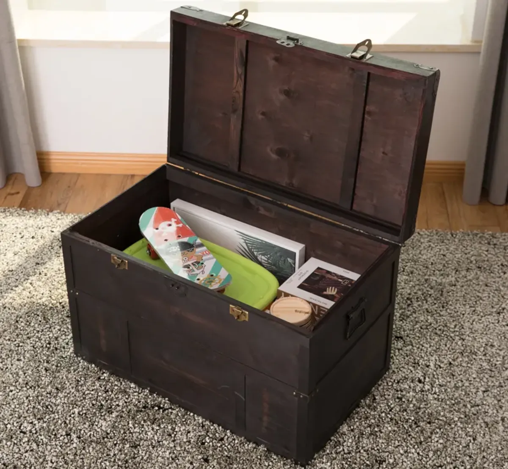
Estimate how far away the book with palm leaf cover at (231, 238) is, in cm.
193.7
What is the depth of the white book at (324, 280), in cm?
179.8
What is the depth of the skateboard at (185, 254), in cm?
182.8
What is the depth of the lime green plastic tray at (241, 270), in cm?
185.5
